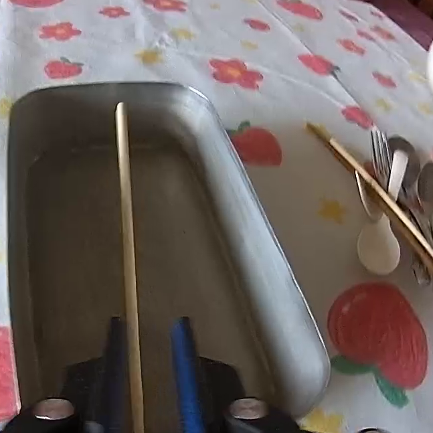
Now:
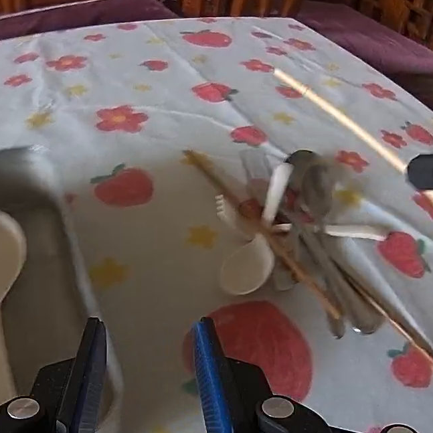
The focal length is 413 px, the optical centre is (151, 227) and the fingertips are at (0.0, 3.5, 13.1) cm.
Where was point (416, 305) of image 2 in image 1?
out of view
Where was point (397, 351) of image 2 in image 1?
out of view
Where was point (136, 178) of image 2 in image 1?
[262, 138]
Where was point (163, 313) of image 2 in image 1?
[312, 282]
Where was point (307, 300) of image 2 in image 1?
[424, 290]
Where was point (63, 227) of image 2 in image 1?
[208, 175]
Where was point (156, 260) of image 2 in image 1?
[297, 227]
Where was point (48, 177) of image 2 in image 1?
[196, 119]
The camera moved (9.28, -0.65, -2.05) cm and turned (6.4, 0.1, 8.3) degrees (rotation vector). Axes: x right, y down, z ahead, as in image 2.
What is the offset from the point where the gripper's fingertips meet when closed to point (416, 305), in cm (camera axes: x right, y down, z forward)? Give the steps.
In image 1: out of view, so can't triangulate
Estimated depth ≈ 25.6 cm
Right of the camera ≈ 19.7 cm
Down from the camera ≈ 5.8 cm
Offset = (right, down, depth) - fingertips = (19.7, 5.8, 25.6) - (0.0, 3.5, 13.1) = (19.7, 2.3, 12.5) cm
Between the fingers? no
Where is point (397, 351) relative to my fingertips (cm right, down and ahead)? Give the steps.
In image 1: out of view, so can't triangulate
Estimated depth ≈ 23.1 cm
Right of the camera ≈ 16.4 cm
Down from the camera ≈ 8.2 cm
Offset = (right, down, depth) - fingertips = (16.4, 8.2, 23.1) - (0.0, 3.5, 13.1) = (16.4, 4.7, 10.0) cm
Between the fingers? no
